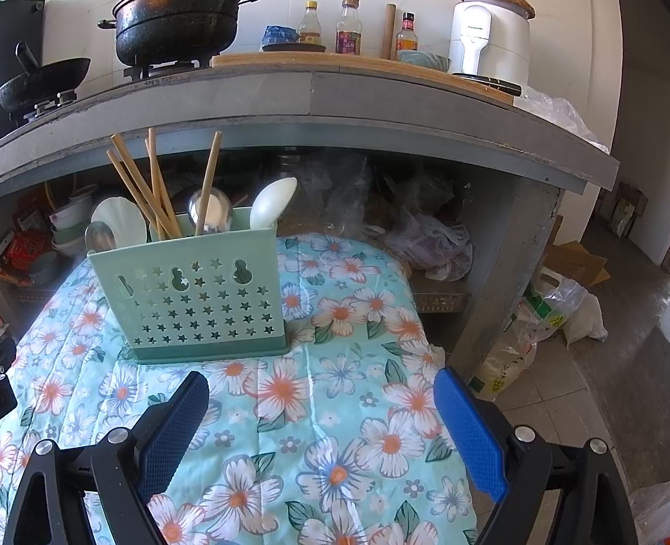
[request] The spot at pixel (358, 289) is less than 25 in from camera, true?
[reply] Yes.
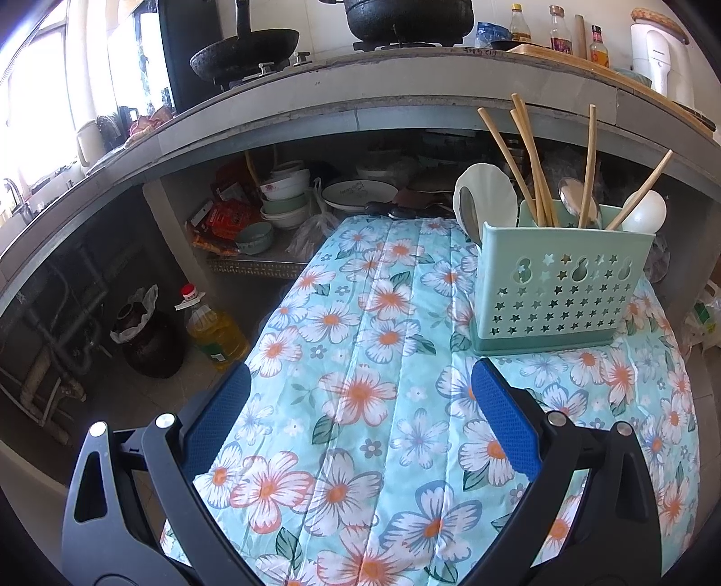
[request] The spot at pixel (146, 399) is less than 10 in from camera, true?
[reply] No.
